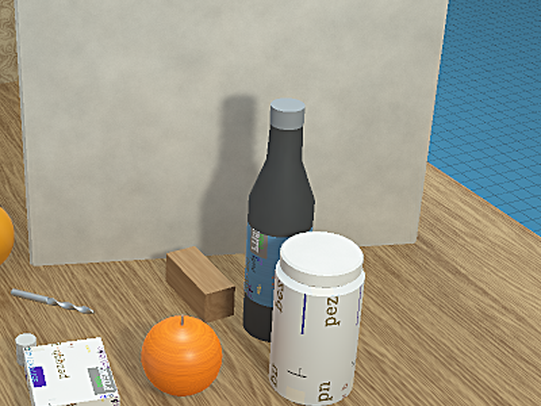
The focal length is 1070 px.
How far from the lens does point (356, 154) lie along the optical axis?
44.09 inches

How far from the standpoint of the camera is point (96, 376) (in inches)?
35.85

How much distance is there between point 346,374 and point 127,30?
0.376m

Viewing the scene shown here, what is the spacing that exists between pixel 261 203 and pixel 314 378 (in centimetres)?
15.9

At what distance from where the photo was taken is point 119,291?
3.517 feet

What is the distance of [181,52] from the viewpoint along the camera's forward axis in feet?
3.358

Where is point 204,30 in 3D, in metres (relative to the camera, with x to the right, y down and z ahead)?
(-0.063, -0.166, 1.018)

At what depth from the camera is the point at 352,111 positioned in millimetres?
1094

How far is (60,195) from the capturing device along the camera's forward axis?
3.512ft

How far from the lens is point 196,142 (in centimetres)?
107.4

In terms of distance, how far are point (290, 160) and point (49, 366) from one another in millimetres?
276

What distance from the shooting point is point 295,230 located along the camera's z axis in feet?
3.142

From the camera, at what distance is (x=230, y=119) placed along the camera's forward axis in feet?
3.510

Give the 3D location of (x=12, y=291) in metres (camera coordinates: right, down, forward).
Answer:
(-0.257, 0.089, 1.049)

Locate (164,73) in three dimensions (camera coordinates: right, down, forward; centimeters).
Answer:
(-10.3, -12.6, 103.1)
